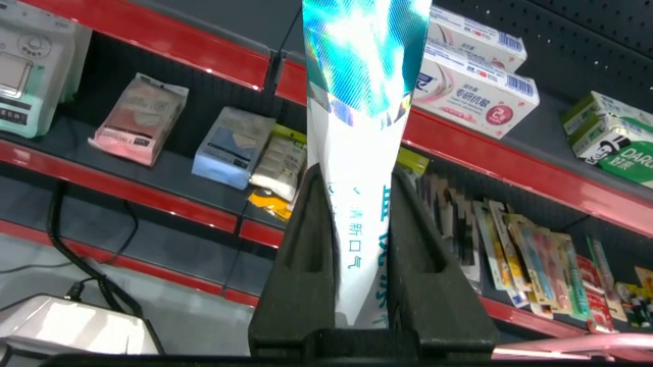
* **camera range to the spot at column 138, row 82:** 74 centimeters
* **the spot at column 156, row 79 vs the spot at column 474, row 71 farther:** The spot at column 156, row 79
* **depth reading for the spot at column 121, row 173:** 67 centimeters
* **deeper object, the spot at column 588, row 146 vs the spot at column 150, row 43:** The spot at column 588, row 146
